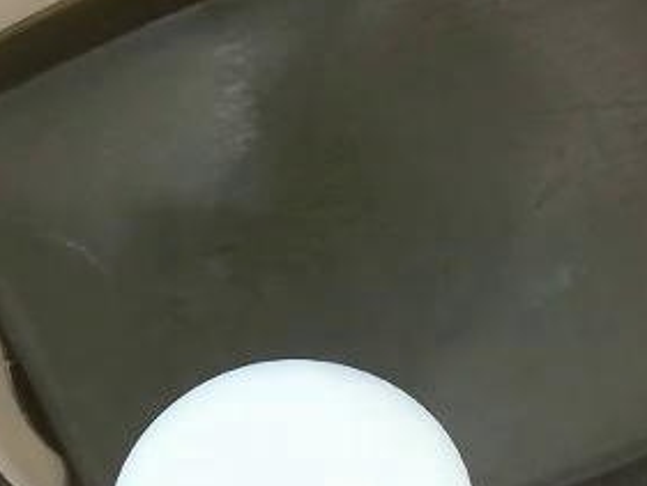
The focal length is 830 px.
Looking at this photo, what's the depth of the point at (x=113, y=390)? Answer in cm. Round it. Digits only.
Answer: 35
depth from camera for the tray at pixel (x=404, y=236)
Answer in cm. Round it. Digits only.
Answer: 34
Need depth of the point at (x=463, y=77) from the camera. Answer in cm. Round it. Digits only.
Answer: 33
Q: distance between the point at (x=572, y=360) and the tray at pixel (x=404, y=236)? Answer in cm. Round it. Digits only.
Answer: 9
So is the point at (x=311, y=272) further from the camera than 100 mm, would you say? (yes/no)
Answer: yes
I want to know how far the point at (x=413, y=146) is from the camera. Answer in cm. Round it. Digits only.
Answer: 33
